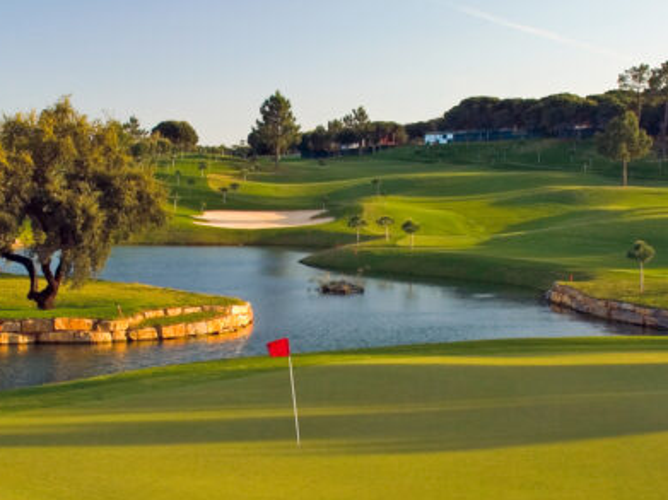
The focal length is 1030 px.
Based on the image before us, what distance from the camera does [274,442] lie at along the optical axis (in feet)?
58.5

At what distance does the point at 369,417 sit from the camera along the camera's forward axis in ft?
64.1

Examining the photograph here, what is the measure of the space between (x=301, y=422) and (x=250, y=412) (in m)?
1.76

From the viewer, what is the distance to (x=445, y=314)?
188 ft

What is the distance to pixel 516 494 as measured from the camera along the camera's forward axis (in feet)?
46.2

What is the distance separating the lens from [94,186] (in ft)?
169

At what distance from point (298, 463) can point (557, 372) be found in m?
9.91

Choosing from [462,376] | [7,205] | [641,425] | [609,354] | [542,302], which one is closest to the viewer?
[641,425]

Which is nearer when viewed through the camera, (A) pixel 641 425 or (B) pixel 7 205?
(A) pixel 641 425

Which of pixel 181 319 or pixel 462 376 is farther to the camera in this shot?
pixel 181 319

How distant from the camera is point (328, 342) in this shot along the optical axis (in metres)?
48.6

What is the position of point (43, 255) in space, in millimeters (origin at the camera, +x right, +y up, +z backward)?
(-14545, -294, -51044)

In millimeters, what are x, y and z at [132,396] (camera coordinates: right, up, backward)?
(-4728, -3452, -23783)

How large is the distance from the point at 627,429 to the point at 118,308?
3702 cm

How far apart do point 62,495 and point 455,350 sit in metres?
19.2

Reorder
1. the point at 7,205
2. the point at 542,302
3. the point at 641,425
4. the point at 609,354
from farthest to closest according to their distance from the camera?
the point at 542,302 > the point at 7,205 > the point at 609,354 > the point at 641,425

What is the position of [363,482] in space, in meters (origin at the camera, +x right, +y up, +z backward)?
(0.42, -3.42, -14.99)

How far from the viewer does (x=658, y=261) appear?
72267mm

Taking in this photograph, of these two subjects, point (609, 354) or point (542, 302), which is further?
point (542, 302)

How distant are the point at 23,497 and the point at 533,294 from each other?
5373cm

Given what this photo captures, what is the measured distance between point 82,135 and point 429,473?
40173 mm

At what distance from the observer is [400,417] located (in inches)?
767

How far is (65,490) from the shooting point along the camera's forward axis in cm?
1505
